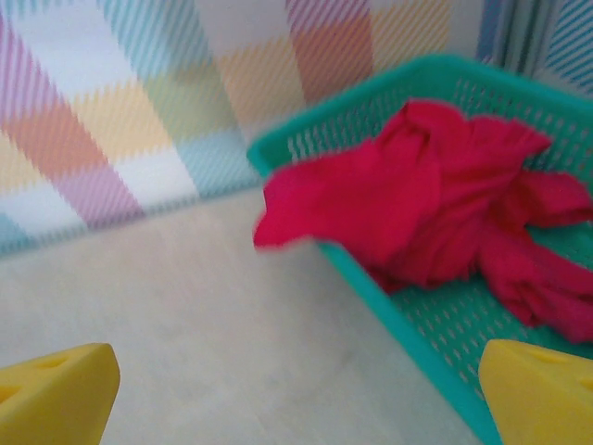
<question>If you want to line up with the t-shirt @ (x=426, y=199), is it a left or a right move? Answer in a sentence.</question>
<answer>To bring the tool in line with the t-shirt @ (x=426, y=199), nudge it right.</answer>
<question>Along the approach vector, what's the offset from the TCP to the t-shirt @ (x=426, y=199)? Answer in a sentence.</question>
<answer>The forward offset of the t-shirt @ (x=426, y=199) from the gripper's fingertips along the gripper's pointing direction is 188 millimeters.</answer>
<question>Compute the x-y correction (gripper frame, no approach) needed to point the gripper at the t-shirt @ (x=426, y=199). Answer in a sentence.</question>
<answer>In the end effector's frame, pointing the fingers straight at the t-shirt @ (x=426, y=199) calls for a shift of 100 millimeters right and 33 millimeters down.</answer>
